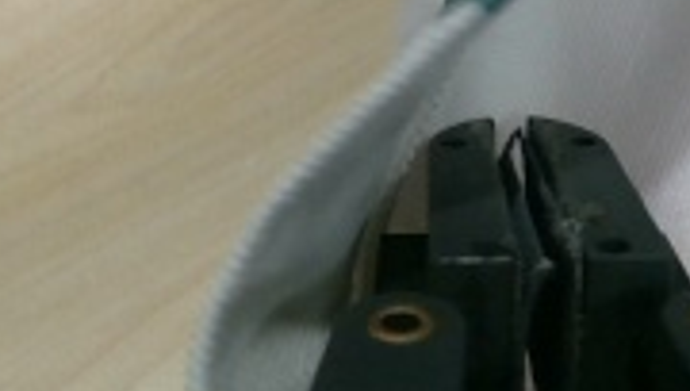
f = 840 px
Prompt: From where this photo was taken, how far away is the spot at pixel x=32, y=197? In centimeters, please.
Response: 21.1 cm

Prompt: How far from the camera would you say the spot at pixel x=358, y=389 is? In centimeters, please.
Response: 6.5 cm

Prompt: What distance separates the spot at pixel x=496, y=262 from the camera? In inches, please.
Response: 3.0 in

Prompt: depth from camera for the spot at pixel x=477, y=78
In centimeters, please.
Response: 12.8 cm

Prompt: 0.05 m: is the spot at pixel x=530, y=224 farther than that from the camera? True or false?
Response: true

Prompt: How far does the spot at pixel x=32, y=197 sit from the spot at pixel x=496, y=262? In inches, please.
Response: 6.3 in

